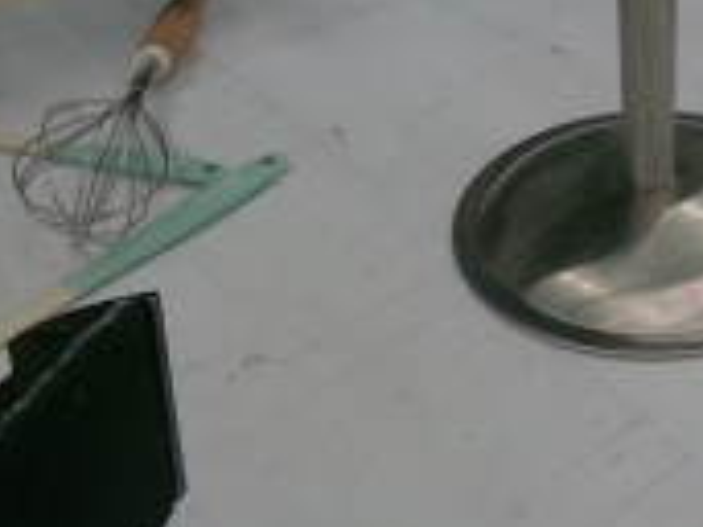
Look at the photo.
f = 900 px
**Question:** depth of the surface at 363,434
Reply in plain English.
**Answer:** Its depth is about 27.4 cm.

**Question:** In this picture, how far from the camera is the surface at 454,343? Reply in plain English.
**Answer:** Somewhere near 29.6 cm.

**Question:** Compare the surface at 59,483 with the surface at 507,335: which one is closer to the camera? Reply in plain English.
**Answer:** the surface at 59,483

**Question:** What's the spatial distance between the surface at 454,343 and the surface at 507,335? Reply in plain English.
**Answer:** My estimate is 1.8 cm.

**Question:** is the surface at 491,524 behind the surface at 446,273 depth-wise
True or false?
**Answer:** False.

